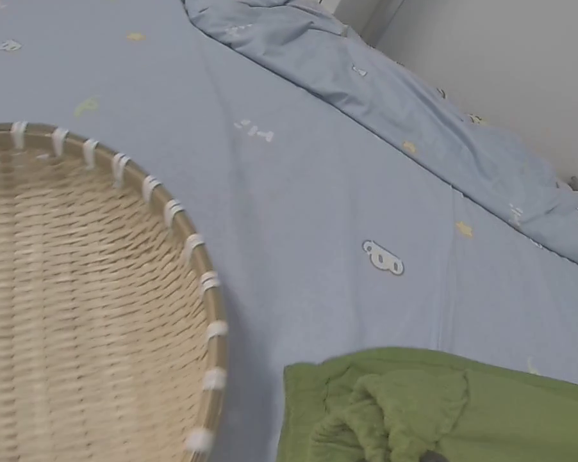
> How far back from the lens is the point at (535, 119) in mm?
About 1218 mm from the camera.
> Estimate the camera's range to the point at (521, 312). Use mm.
Maybe 365 mm.
> what depth is the point at (520, 86) at
Use mm.
Depth: 1186 mm.
